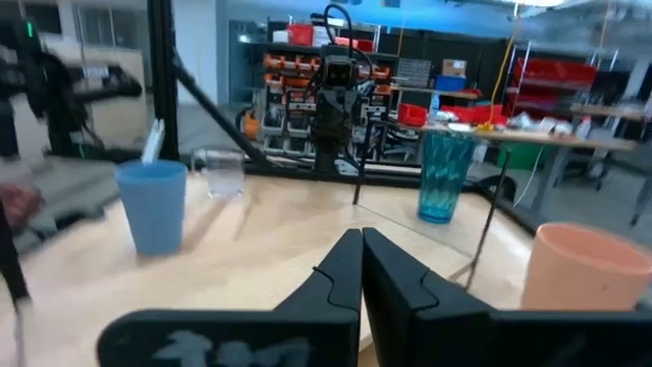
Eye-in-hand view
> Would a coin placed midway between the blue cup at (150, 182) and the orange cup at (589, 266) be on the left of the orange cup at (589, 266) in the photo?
Yes.
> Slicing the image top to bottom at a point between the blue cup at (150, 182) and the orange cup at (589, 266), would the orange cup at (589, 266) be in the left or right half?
Right.
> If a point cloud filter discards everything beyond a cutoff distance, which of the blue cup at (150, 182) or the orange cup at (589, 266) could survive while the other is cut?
The orange cup.
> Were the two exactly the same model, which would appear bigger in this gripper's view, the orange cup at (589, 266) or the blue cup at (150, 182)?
The orange cup.
